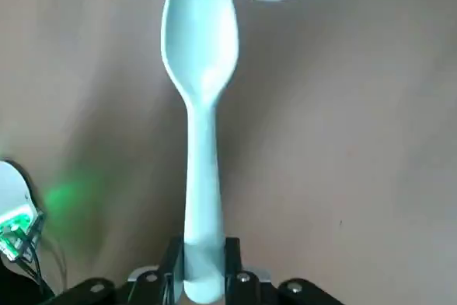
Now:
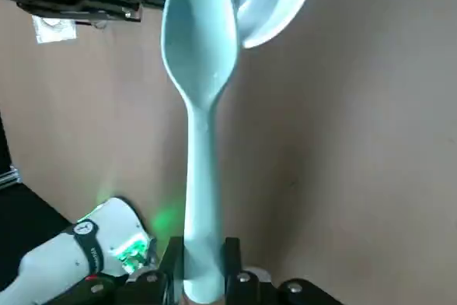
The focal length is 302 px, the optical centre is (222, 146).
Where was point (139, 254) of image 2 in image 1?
[20, 229]
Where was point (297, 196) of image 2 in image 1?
hidden
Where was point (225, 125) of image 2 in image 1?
[160, 104]
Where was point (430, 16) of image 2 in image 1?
[357, 51]
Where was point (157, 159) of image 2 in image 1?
[71, 126]
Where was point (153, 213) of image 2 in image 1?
[49, 186]
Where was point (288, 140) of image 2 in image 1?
[220, 130]
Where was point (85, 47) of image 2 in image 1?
out of view
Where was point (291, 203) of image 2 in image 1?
hidden
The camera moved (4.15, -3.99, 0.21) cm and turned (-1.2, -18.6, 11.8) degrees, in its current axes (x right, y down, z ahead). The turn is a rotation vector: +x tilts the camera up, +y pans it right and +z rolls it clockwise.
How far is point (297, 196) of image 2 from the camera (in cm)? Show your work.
Match in image 1: hidden, so can't triangulate
Depth by eye ≈ 46.5 cm
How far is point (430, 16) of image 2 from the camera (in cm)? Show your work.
Match in image 1: (357, 51)
Lens distortion: small
Corrected for the turn = (357, 51) rotated by (1.2, 18.6, -11.8) degrees = (470, -22)
Shift in x = 470 - 430 = 40 px
Pixels from centre = 470 - 222 = 248 px
Depth = (focal length · move right - pixels from centre · move ahead) / shift = (302 · 4.15 - 248 · 0.21) / 40 = (1253.3 - 52.08) / 40 = 1201.22 / 40 = 30.0 cm
